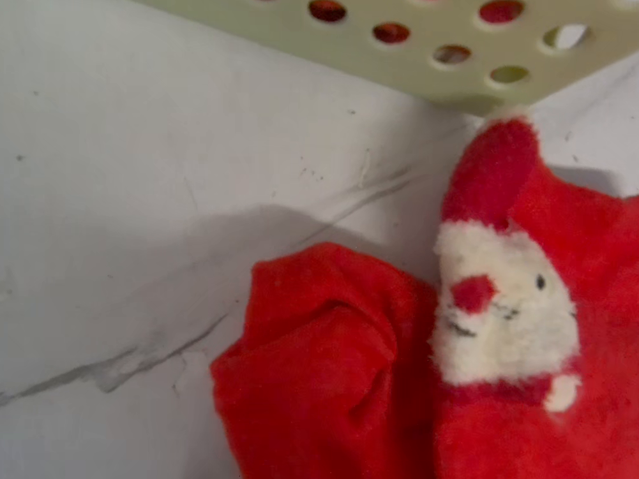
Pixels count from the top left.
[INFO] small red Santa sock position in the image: x=505, y=373
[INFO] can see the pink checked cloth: no
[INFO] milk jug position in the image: not in the image
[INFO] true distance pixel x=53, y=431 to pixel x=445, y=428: 0.087 meters
